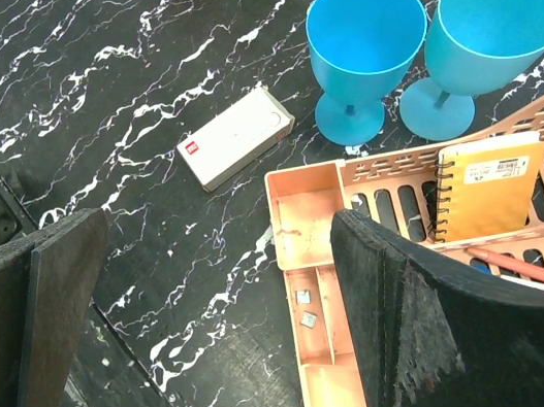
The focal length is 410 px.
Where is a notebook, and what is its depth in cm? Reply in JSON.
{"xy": [489, 187], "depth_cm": 34.3}
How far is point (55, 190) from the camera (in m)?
0.489
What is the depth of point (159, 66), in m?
0.512
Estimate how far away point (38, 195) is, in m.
0.492
